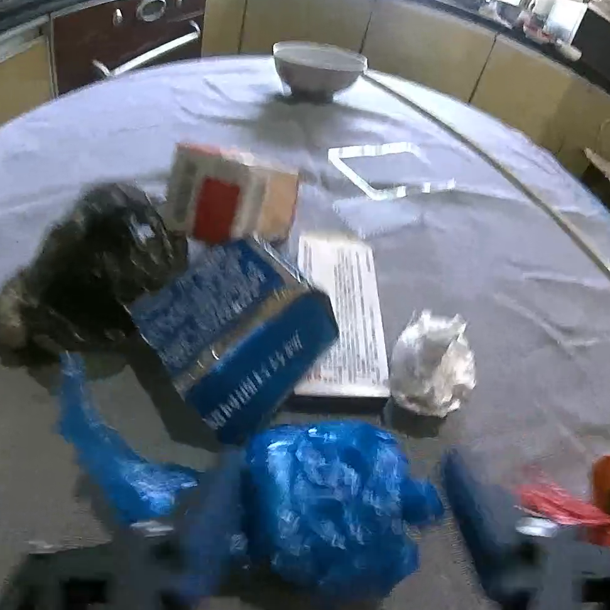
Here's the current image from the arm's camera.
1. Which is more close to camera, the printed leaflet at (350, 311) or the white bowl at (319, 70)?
The printed leaflet.
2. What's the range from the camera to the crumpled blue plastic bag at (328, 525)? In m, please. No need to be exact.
0.09 m.
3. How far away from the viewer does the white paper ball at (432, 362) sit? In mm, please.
168 mm.
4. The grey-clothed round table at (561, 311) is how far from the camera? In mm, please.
268 mm.
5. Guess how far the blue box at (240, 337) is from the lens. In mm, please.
142 mm.
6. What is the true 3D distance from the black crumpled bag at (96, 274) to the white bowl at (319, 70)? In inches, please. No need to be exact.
14 in.
